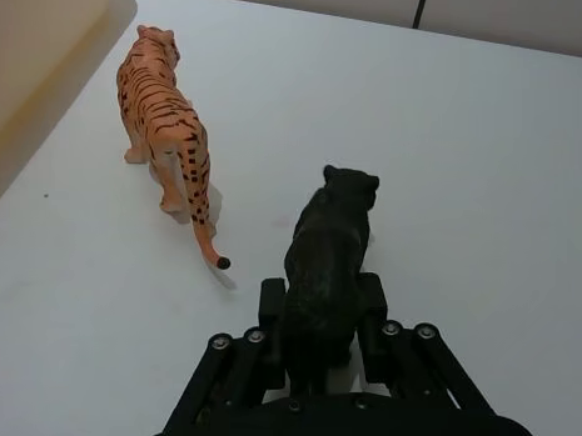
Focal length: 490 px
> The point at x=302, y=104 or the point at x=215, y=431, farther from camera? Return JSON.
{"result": "point at x=302, y=104"}
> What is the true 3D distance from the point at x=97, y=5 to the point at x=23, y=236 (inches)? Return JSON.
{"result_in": 7}
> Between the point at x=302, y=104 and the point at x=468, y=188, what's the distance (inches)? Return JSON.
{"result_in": 4}
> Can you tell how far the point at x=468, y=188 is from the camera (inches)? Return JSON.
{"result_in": 10}
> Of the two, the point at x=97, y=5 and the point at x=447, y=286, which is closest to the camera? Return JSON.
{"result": "point at x=447, y=286"}
